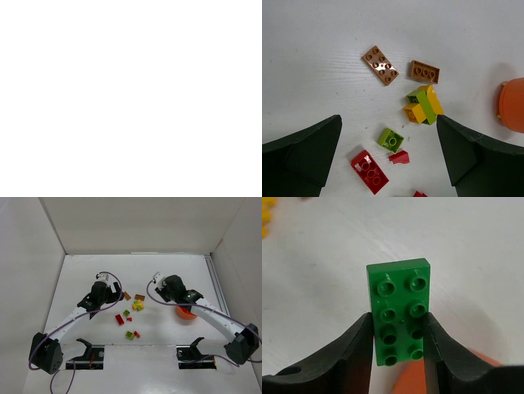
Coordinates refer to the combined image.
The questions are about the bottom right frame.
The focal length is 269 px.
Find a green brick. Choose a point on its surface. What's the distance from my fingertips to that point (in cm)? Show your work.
Where the fingertips would meet: pixel (398, 318), depth ≈ 14.9 cm
Green brick: pixel (398, 313), depth ≈ 14.2 cm
Forward = object depth − fingertip depth = 14.2 − 14.9 = -0.7 cm
Right of the fingertips ≈ 0.0 cm
Down from the fingertips ≈ -0.4 cm
Total distance = √(forward² + right² + down²) = √((-0.7)² + 0.0² + (-0.4)²) = 0.8 cm
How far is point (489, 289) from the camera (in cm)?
35.4
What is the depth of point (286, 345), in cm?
27.8
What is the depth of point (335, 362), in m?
0.08
